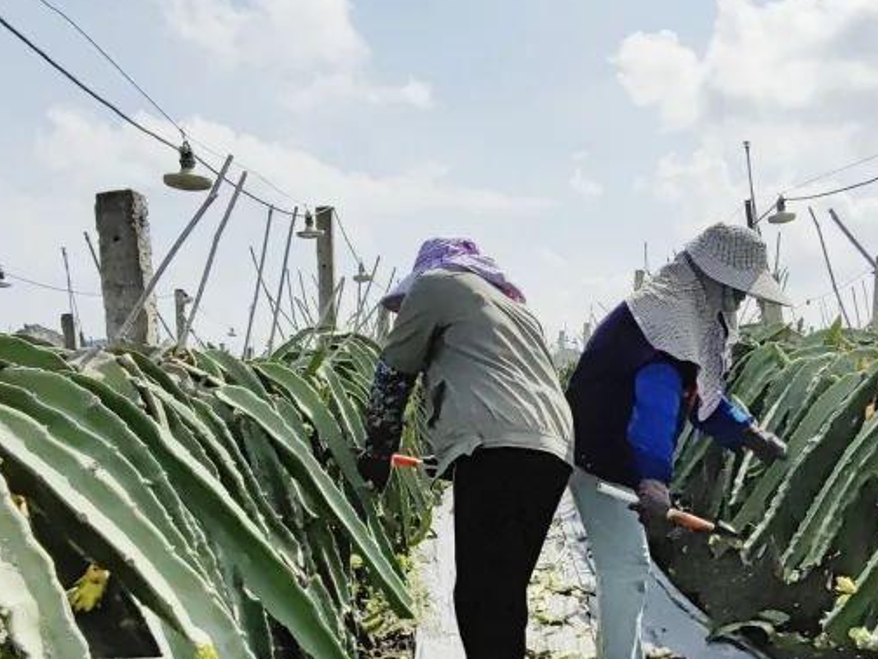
distance the dark trousers seen at (500,595) and the wide-brimmed straw hat seen at (737,262)
A) 0.72 metres
B) 0.43 metres
C) 1.20 metres
Answer: C
Is the dark trousers or is the worker in blue jacket the farther one from the camera?
A) the worker in blue jacket
B) the dark trousers
Answer: A
